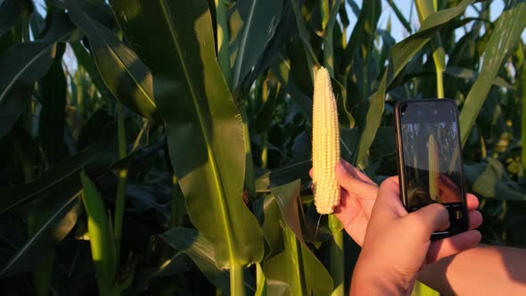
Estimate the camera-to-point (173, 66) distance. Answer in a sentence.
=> Point (173, 66) sits 93.5 centimeters from the camera.
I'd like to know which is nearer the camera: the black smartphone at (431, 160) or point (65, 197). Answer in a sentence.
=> In this photo, of the black smartphone at (431, 160) and point (65, 197), the one closer to the camera is the black smartphone at (431, 160).
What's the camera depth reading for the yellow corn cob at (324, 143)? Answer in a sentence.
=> The depth of the yellow corn cob at (324, 143) is 93.1 centimeters.
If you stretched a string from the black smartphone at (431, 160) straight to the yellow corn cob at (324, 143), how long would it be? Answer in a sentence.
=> The distance separating the black smartphone at (431, 160) and the yellow corn cob at (324, 143) is roughly 12.8 centimeters.
